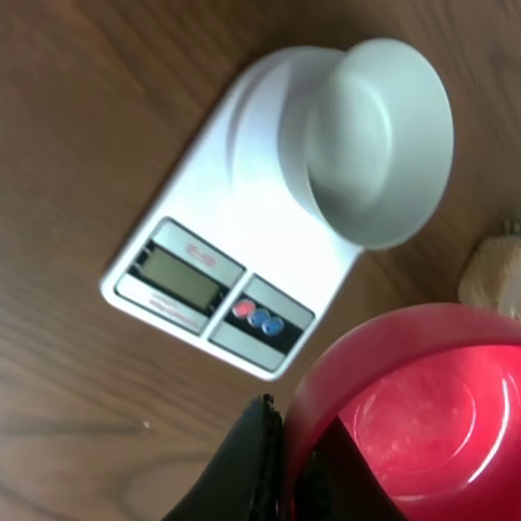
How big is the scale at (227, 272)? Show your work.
Real size ≈ 22.6 cm
Edge pixels: (198, 348), (401, 43)
Size in pixels = √((401 - 198)² + (348 - 43)²) = 366 px
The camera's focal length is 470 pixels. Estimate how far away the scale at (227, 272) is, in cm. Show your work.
Depth = focal length × real size / size in pixels = 470 × 22.6 / 366 = 29.0 cm
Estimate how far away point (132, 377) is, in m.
0.309
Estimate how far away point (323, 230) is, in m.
0.329
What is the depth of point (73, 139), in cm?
26.0
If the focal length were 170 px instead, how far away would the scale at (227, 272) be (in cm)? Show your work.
Depth = focal length × real size / size in pixels = 170 × 22.6 / 366 = 10.5 cm
